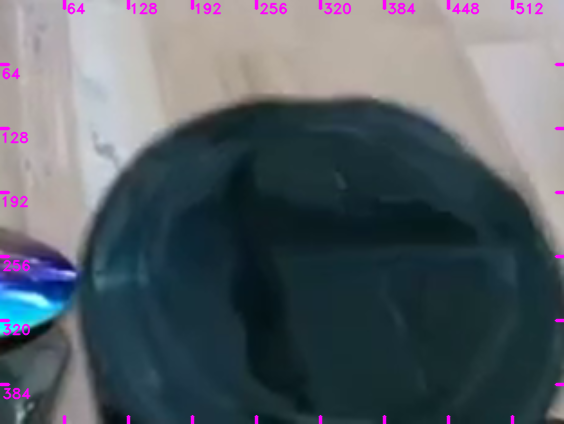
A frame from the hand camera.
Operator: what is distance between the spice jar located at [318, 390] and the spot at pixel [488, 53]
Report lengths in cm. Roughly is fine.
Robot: About 20 cm
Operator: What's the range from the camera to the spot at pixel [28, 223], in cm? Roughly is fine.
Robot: About 20 cm
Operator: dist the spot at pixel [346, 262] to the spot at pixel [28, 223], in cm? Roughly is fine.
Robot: About 14 cm
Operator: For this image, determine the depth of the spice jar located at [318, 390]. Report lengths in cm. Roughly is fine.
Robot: About 7 cm
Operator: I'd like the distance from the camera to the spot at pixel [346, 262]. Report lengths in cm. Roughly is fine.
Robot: About 8 cm
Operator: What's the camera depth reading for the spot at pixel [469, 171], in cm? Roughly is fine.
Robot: About 8 cm
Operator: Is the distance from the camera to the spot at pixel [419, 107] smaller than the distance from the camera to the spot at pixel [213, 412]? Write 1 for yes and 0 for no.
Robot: 0
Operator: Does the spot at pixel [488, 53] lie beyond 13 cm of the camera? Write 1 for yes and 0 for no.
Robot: 1
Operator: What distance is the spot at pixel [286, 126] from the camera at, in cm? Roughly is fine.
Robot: About 8 cm
